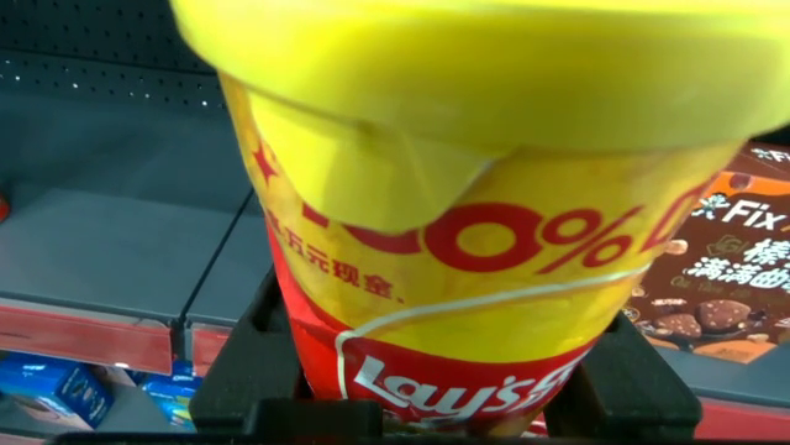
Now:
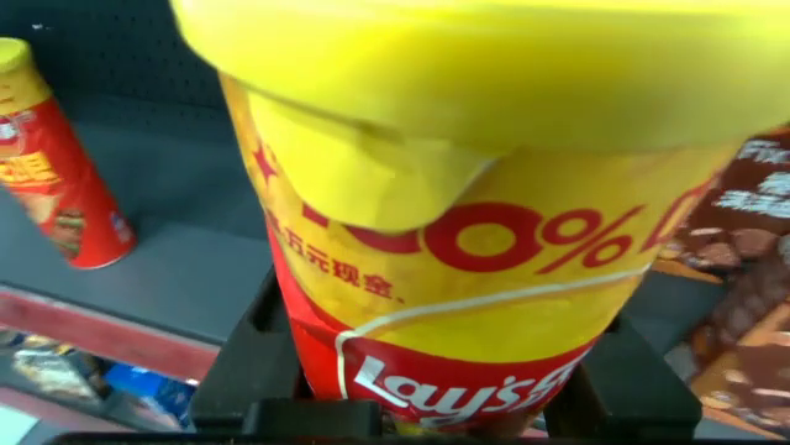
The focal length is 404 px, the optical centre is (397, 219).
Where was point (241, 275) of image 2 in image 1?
[145, 240]
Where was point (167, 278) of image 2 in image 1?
[53, 249]
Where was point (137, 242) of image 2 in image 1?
[10, 212]
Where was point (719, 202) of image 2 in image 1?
hidden
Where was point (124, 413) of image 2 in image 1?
[21, 420]
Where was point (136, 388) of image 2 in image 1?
[30, 389]
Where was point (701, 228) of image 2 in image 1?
hidden
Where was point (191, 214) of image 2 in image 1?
[83, 180]
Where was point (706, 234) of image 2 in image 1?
hidden
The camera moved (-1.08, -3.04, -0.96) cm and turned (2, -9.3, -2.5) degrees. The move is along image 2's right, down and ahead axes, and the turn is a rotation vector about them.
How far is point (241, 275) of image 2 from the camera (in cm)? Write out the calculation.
Same point in image 1: (145, 240)
Lens distortion: small
With the camera's turn undone = (145, 240) rotated by (-2, 9.3, 2.5) degrees = (227, 243)
Disparity in y = 243 - 275 = -32 px
Pixels from centre = 243 - 219 = 24 px
Depth = (focal length × move down - pixels from centre × move ahead) / disparity = (404 × (-3.04) - 24 × (-0.96)) / (-32) = (-1228.16 - (-23.04)) / (-32) = -1205.12 / (-32) = 37.7 cm
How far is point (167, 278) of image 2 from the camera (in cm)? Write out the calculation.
Same point in image 1: (53, 249)
Lens distortion: too large to triangulate
Estimated depth ≈ 37.8 cm
